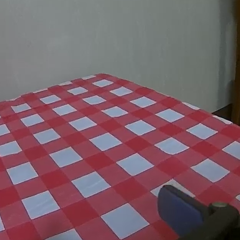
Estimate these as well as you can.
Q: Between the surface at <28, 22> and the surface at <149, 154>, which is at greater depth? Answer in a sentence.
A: My answer is the surface at <28, 22>.
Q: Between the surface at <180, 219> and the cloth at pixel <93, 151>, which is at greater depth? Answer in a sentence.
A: My answer is the cloth at pixel <93, 151>.
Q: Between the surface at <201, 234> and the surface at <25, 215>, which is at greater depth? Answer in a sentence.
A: My answer is the surface at <25, 215>.
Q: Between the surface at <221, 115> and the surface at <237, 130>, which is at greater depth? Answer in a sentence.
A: My answer is the surface at <221, 115>.
